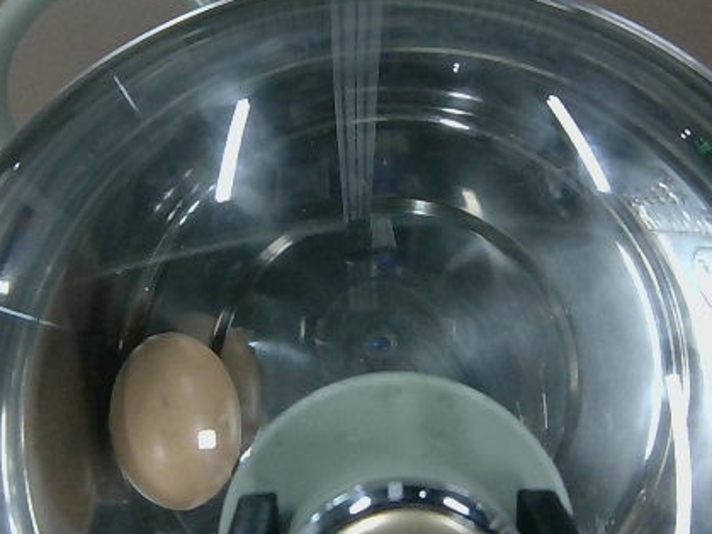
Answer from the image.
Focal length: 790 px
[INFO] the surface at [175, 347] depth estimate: 25.7 cm.
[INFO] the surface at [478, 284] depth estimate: 28.0 cm.
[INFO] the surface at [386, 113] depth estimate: 23.0 cm.
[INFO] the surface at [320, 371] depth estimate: 28.2 cm.
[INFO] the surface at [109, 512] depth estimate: 23.8 cm.
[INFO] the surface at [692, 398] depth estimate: 25.1 cm.
